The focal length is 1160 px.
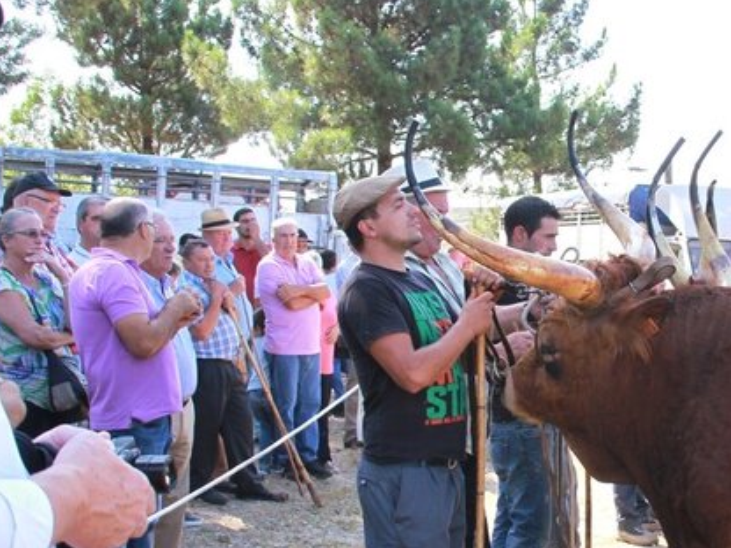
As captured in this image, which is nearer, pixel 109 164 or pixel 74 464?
pixel 74 464

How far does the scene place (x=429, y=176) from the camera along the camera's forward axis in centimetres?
514

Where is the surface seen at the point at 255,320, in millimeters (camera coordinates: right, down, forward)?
(-998, 451, 11252)

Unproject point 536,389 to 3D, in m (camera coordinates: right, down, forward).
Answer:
(0.70, 0.47, 4.69)

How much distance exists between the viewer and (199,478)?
28.1 ft

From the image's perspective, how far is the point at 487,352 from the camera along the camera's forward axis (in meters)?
5.19

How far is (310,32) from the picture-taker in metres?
26.4

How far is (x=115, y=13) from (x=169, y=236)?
853 inches

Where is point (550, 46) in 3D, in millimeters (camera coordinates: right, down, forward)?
(4905, -5985, 30718)

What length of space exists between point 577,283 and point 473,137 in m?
20.9

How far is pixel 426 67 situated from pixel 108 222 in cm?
1961

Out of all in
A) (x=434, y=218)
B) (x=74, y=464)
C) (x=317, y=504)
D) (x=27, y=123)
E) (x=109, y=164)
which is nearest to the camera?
(x=74, y=464)

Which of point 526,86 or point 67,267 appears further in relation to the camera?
point 526,86

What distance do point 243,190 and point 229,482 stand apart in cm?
1191

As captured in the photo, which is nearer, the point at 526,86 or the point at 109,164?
the point at 109,164

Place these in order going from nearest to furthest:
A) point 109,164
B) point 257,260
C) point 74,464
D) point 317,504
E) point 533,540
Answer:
point 74,464
point 533,540
point 317,504
point 257,260
point 109,164

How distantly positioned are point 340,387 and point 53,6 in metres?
14.1

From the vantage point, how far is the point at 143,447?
6058 mm

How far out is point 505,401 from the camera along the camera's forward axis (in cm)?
491

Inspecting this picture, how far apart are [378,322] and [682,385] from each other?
1.22 m

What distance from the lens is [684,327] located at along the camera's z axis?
14.6ft

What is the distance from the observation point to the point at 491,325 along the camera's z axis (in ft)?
14.6

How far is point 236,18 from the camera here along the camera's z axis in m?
28.3
